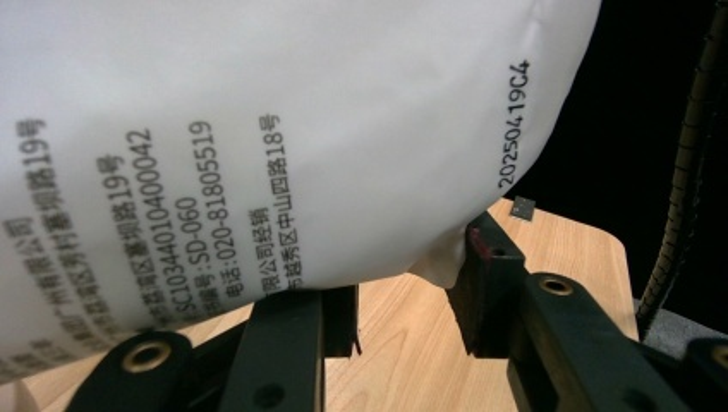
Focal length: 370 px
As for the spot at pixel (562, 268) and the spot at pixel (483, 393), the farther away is the spot at pixel (562, 268).
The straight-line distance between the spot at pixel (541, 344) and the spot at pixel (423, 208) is 31 mm.
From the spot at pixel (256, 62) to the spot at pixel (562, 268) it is 314 mm.
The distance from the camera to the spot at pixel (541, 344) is 63 mm.
